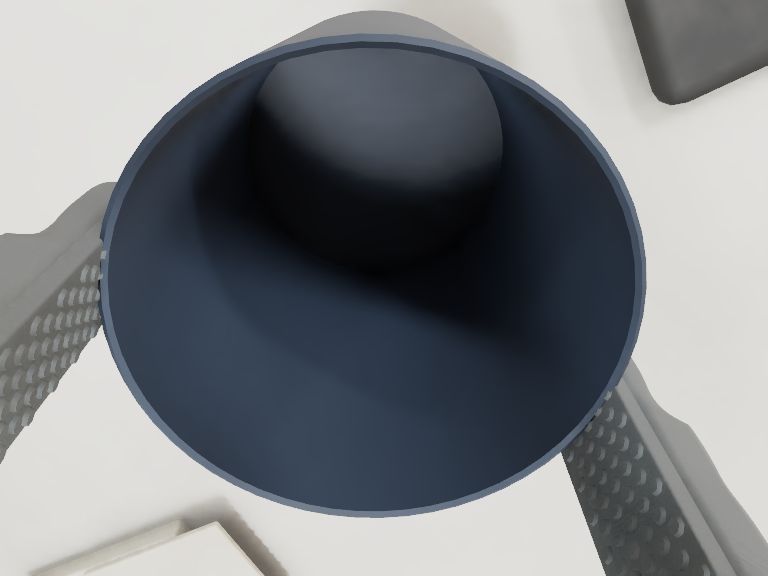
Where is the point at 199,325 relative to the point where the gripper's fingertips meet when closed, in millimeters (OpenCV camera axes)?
(-40, 7, 9)

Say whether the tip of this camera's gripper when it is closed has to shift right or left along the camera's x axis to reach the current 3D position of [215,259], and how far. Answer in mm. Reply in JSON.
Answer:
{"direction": "left", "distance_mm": 41}

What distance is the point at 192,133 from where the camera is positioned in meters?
0.134

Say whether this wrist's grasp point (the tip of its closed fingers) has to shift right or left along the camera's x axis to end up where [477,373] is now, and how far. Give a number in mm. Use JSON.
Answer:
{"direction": "right", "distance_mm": 30}

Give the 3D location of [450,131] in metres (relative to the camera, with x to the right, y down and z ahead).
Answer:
(0.022, -0.052, 0.213)

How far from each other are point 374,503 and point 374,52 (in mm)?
136

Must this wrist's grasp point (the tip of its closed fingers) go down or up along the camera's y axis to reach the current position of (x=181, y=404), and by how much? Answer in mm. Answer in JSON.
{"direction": "down", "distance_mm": 22}

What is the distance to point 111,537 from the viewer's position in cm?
66.2

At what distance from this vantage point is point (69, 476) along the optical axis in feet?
2.045

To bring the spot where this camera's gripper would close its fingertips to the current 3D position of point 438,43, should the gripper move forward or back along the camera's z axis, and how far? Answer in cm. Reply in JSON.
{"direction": "back", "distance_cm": 5.0}

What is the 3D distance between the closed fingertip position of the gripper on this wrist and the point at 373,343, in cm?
5.2

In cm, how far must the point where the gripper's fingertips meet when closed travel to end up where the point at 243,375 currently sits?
3.9

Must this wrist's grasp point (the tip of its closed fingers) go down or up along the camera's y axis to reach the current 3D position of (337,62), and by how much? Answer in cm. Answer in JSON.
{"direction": "up", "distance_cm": 7.4}

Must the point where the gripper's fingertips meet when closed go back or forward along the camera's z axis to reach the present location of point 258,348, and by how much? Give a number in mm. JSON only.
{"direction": "forward", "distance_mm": 27}

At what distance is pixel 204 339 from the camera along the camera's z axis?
15.5 cm

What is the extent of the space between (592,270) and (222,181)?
0.353 feet

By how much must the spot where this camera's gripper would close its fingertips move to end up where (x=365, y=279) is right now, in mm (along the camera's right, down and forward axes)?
(-1, -6, 85)

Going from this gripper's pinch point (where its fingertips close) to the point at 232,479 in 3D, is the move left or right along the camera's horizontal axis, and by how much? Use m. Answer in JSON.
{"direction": "left", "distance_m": 0.027}

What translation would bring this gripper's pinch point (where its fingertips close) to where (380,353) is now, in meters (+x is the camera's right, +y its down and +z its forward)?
(0.004, 0.017, 0.046)

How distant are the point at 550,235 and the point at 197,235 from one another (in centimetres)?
9.1
